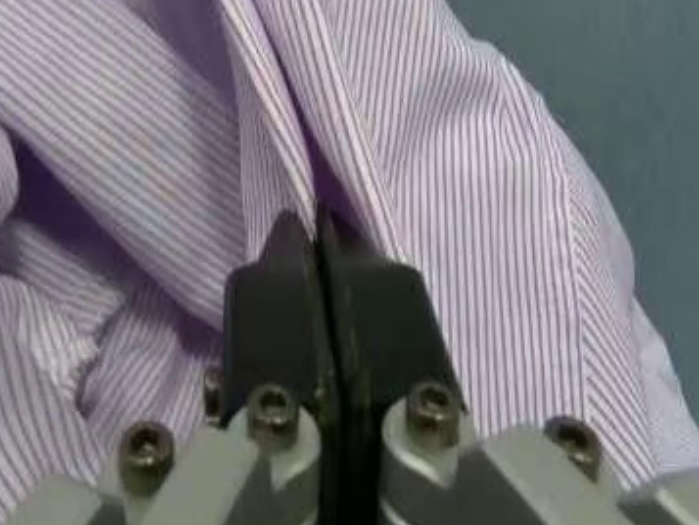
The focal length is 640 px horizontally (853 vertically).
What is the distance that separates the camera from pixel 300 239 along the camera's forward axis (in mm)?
129

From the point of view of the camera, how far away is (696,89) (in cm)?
38.4

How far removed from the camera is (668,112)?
39.2cm

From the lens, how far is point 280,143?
0.135m

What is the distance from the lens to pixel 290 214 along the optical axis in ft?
0.447

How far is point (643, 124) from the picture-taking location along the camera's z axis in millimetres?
399

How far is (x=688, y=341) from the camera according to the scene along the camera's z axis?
43.1 centimetres

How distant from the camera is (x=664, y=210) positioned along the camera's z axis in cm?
41.3
